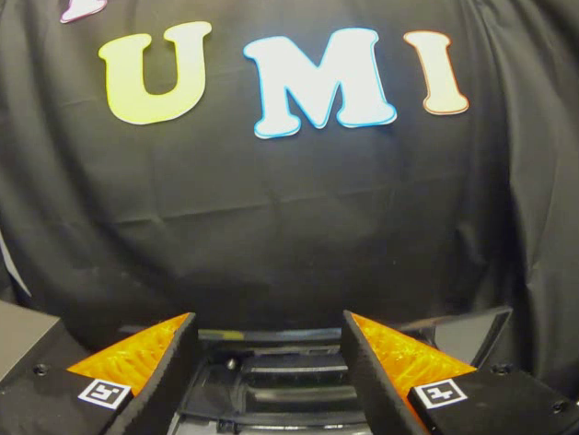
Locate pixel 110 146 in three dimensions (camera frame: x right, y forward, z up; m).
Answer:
(-0.475, 0.677, 0.209)

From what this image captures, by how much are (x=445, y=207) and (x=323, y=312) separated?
49.2cm

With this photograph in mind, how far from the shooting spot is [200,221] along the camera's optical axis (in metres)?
0.748

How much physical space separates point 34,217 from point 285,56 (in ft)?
2.902

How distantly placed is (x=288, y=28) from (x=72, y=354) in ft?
2.842

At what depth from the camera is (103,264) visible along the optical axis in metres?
0.759

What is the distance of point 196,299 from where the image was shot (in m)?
0.804

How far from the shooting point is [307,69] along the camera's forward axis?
658 mm

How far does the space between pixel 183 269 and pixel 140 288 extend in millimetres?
178

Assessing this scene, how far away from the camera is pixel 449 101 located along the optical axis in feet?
2.312

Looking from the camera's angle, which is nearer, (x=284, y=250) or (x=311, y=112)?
(x=311, y=112)

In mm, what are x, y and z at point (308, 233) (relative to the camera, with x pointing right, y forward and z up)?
(49, 764, -47)

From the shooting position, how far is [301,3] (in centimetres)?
60.8

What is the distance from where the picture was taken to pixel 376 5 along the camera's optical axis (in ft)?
2.031

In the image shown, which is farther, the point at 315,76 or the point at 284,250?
the point at 284,250

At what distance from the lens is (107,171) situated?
0.690 meters

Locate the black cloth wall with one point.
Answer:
(250, 225)
